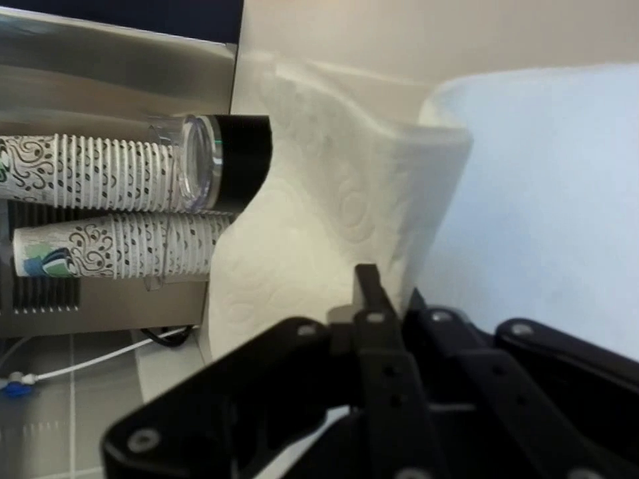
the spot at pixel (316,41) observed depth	455 millimetres
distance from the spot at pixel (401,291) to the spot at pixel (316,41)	367 millimetres
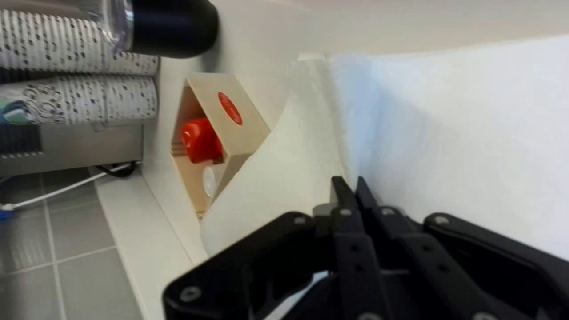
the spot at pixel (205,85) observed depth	368 millimetres
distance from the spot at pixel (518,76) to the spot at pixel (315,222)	127 millimetres
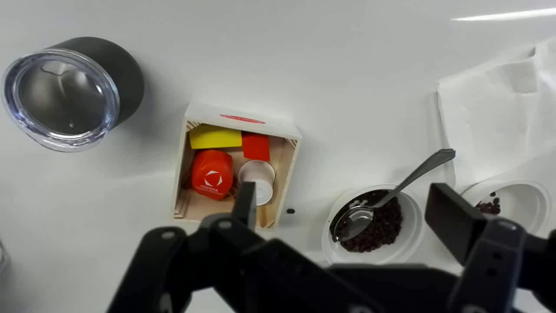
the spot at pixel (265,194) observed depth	394 millimetres
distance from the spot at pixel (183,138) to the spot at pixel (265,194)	119 millimetres
